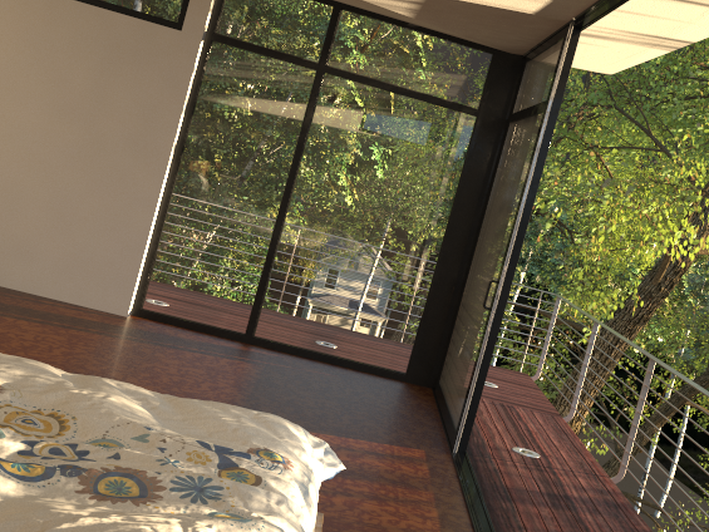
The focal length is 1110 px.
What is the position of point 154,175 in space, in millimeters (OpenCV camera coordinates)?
(-1332, -622, 7872)

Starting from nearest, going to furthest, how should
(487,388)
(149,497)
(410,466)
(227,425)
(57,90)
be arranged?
(149,497), (227,425), (410,466), (57,90), (487,388)

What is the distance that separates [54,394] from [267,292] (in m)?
4.91

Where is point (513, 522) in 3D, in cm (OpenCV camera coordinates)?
(73, 119, 511)

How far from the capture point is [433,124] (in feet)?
26.0

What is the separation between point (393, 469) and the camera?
5586 millimetres

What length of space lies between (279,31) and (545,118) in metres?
2.55

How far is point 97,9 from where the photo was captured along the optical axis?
7782 mm

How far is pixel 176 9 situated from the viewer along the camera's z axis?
25.8ft

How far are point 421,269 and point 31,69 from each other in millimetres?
2919

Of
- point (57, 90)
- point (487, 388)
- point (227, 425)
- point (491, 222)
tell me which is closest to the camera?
point (227, 425)

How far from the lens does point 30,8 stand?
779cm

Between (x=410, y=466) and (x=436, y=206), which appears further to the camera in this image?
(x=436, y=206)

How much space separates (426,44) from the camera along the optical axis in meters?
7.88

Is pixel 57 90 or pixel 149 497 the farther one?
pixel 57 90

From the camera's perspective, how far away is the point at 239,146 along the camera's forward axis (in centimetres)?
796

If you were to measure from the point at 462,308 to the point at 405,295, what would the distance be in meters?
0.58

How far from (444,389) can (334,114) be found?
210 cm

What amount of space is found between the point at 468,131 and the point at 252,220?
1.64 meters

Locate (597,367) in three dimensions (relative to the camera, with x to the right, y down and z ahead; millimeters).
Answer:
(2420, 1019, 10923)

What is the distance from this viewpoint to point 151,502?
254 centimetres

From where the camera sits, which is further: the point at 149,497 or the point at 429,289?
the point at 429,289

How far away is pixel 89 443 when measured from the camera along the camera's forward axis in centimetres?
289
